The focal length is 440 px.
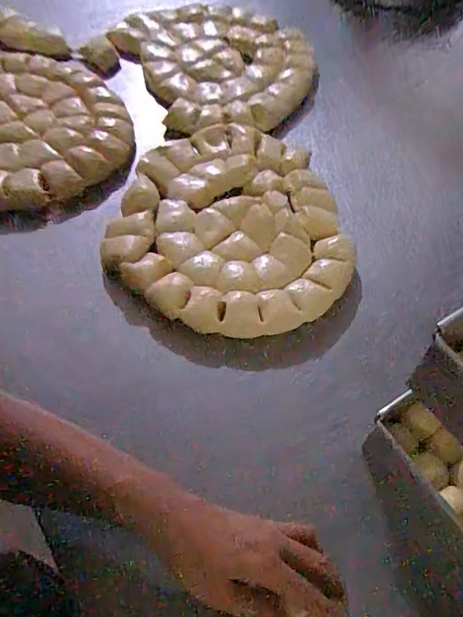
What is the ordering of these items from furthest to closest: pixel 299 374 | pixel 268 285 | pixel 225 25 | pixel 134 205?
pixel 225 25, pixel 134 205, pixel 268 285, pixel 299 374

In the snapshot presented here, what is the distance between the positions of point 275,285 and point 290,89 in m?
0.334

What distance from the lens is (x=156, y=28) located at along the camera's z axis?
2.612 ft

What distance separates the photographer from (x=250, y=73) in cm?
72.0

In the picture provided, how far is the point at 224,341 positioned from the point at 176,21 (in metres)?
0.562

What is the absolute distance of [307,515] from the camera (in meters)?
0.348

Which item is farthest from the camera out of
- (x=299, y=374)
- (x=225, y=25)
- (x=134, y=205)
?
(x=225, y=25)

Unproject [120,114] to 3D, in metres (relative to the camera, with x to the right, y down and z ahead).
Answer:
(-0.137, -0.237, 0.652)

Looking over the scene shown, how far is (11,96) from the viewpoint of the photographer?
26.73 inches

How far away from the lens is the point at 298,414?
412mm

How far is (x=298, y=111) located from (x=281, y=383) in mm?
423

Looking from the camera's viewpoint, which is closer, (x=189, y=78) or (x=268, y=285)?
(x=268, y=285)

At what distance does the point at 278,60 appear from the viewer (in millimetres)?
740

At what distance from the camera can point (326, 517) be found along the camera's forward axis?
34.5 centimetres

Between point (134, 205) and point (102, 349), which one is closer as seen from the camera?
point (102, 349)

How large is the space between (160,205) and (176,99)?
21.8 centimetres

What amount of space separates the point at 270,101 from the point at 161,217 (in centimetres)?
25.4

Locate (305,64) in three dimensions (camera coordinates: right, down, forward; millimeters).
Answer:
(114, -349, 740)

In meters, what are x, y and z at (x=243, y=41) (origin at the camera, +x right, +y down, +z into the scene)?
(0.024, -0.388, 0.772)

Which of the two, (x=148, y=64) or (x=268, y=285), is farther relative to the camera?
(x=148, y=64)

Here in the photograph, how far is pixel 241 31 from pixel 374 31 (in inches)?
7.70

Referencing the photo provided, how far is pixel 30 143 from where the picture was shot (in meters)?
0.612

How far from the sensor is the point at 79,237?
0.544m
